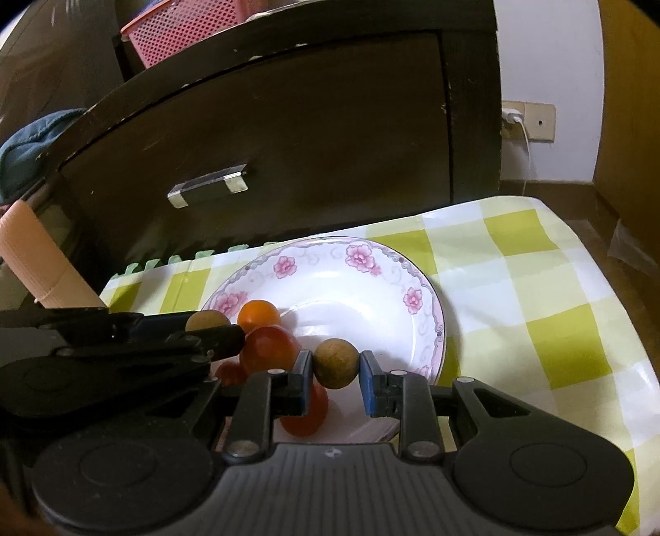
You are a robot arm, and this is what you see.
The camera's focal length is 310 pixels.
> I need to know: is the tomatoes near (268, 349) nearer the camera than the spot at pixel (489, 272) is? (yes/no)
yes
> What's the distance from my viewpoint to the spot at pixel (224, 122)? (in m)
about 0.232 m
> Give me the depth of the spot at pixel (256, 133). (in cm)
about 23.9 cm
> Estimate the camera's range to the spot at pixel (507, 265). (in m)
about 0.216 m
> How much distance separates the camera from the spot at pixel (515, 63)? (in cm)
about 42.5 cm
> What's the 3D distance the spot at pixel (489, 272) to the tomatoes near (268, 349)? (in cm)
about 17.3 cm
